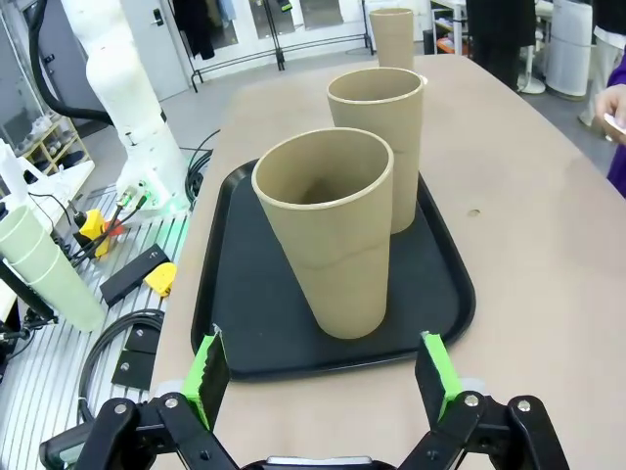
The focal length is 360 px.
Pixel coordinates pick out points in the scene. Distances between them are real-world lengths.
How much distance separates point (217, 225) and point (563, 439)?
42.7 centimetres

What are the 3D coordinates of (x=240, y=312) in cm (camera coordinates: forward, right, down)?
(33.9, -7.7, 6.8)

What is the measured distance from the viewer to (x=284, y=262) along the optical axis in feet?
1.226

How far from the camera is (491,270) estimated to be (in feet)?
1.049

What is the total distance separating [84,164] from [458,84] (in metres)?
1.072

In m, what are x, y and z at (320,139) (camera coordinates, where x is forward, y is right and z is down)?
(0.239, 0.001, -0.072)

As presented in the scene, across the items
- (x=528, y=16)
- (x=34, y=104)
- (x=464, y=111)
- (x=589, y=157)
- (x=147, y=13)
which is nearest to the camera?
(x=464, y=111)

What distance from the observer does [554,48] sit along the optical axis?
2.086m

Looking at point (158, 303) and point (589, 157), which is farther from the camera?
point (589, 157)

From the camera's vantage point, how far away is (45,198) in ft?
2.678

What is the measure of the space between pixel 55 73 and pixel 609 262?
17.264 feet

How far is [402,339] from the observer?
0.287m

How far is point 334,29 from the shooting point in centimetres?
337.3

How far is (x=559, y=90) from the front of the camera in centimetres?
226.6

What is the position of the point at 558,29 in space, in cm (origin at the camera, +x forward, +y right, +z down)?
(193.5, 185.5, -165.7)

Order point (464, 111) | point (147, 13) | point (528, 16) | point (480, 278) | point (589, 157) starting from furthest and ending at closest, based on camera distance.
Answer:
point (147, 13), point (589, 157), point (528, 16), point (464, 111), point (480, 278)

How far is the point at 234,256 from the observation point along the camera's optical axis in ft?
1.297

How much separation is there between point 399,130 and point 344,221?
13.0cm

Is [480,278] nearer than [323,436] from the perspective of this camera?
No

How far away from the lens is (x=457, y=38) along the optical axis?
2333mm

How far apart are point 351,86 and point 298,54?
3.753m

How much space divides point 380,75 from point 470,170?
196 mm

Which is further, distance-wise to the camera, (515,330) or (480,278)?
(480,278)
